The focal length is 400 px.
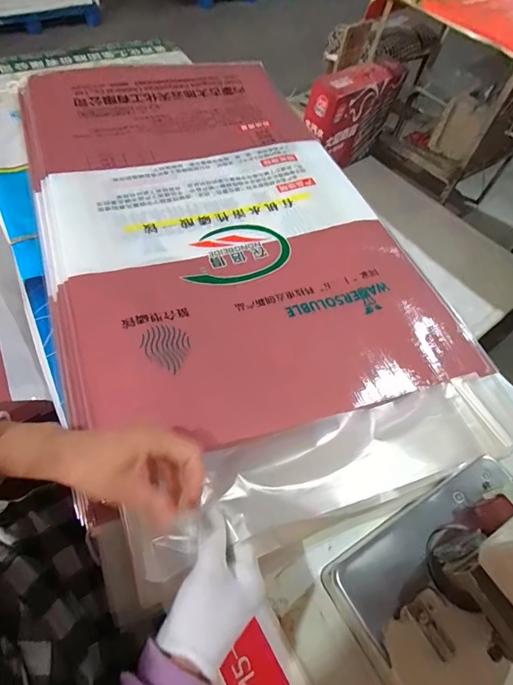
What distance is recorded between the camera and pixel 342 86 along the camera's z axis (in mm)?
1297

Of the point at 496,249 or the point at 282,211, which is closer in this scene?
the point at 282,211

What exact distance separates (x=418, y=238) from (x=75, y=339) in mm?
1323

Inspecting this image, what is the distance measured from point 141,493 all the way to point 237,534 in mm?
99

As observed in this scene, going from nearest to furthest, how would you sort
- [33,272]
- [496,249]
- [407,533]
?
1. [407,533]
2. [33,272]
3. [496,249]

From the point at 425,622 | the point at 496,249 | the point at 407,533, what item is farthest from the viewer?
the point at 496,249

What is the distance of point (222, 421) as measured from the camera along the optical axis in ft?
1.51

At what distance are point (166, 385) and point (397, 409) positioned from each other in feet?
0.95

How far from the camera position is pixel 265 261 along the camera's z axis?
62.4 cm

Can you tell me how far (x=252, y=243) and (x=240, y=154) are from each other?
22.8 cm

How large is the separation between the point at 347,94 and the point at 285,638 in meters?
1.39

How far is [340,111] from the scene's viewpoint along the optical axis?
4.320 feet

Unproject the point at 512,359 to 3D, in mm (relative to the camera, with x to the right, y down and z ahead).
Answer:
(901, 61, 1475)

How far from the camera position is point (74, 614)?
0.42 metres

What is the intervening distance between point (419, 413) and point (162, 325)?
34.5 cm

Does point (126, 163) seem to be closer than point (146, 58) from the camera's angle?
Yes

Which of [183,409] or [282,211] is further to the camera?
[282,211]

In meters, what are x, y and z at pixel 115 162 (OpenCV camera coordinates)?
(-0.258, -0.325, 0.699)

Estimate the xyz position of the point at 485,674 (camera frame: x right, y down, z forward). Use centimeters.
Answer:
(19.6, 28.6, 35.6)

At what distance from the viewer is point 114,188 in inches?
26.07

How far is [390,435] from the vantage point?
49.1cm

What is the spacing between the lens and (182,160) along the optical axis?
72.9 centimetres

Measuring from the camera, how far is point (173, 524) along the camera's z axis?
36.8 cm
